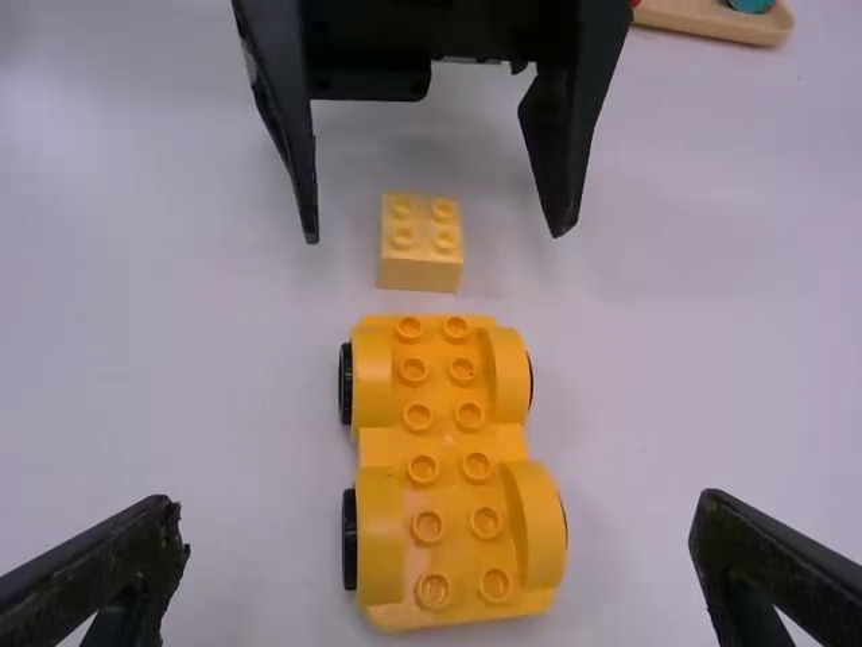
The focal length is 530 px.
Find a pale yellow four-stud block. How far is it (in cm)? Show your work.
Pixel: (419, 248)
Edges: (419, 291), (424, 195)
Size in pixels = √((424 − 419)² + (291 − 195)²) = 96 px
Real size ≈ 4.0 cm
Distance = focal length × real size / size in pixels = 530 × 4.0 / 96 = 22.1 cm
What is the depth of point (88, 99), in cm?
24.9
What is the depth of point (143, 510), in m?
0.085
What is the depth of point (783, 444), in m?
0.205
